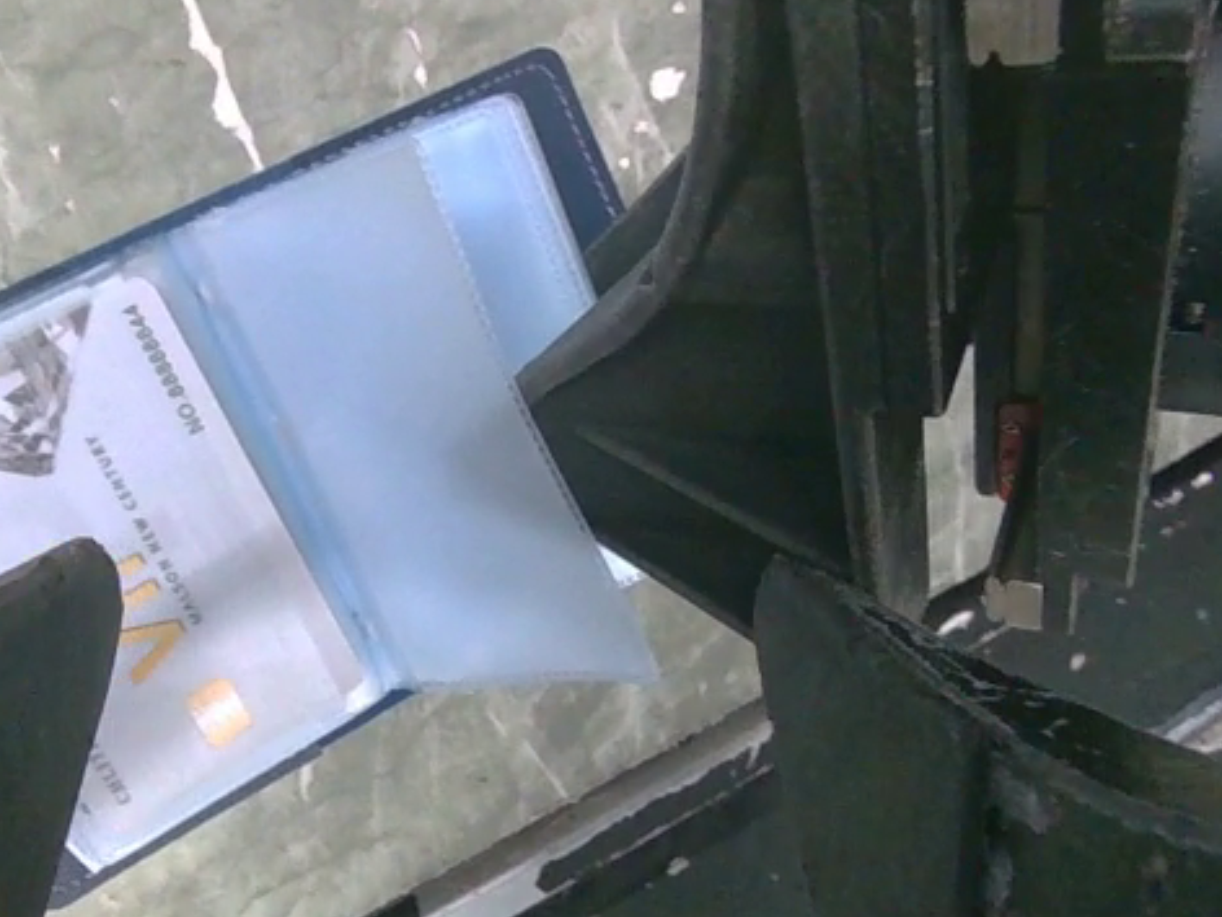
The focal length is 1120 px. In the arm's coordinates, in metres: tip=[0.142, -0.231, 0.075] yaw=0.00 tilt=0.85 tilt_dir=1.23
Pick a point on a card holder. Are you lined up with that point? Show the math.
Card holder: at (229, 402)
Going straight down, the gripper lands at: (332, 502)
Gap right in the picture ~ -0.018 m
Gap up in the picture ~ 0.018 m
Picture right, in the arm's axes = (cos(yaw), sin(yaw)) = (cos(0.00), sin(0.00)) = (1.000, 0.000)
Picture up, in the arm's axes = (-sin(yaw), cos(yaw)) = (0.000, 1.000)
Move = gap right * picture right + gap up * picture up = -0.018 * (1.000, 0.000) + 0.018 * (0.000, 1.000) = (-0.018, 0.018) m
Goal = tip + move = (0.142, -0.231) + (-0.018, 0.018) = (0.124, -0.213) m
Distance to move = sqrt((-0.018)**2 + 0.018**2) = 0.025 m
Lined up (within 0.02 m)? 0.025 >= 0.02, so no
